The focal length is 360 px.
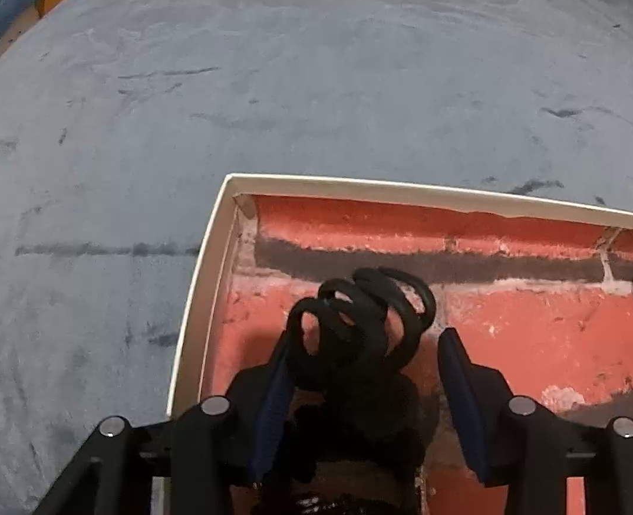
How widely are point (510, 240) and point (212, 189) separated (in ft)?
0.53

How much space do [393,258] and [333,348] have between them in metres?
0.06

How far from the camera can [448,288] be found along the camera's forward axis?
159 mm

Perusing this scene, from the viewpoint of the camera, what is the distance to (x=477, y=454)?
0.211ft

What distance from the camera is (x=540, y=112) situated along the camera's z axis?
0.23m

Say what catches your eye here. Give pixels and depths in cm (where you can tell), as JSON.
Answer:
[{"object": "grey bedspread", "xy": [365, 61], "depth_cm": 25.4}, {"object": "shallow white-rimmed tray", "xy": [212, 232], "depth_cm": 13.8}, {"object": "black coiled hair tie", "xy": [365, 320]}]

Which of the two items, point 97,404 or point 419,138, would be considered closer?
point 97,404

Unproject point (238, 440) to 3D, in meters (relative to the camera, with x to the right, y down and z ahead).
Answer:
(-0.018, 0.040, 0.071)

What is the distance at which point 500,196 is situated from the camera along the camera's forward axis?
147 mm

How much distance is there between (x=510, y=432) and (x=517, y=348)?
9.3 cm

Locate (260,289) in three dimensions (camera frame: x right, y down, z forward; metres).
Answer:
(-0.025, 0.014, 0.161)

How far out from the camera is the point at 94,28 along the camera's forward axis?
1.052 ft

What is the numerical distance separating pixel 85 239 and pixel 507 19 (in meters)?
0.47

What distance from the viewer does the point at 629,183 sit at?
0.20 meters

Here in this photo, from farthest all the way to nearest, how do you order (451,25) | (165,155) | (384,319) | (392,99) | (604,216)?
(451,25), (392,99), (165,155), (604,216), (384,319)

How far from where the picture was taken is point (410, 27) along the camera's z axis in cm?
28.9

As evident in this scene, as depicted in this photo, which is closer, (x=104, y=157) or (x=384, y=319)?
(x=384, y=319)

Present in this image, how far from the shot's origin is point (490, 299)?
6.13 inches
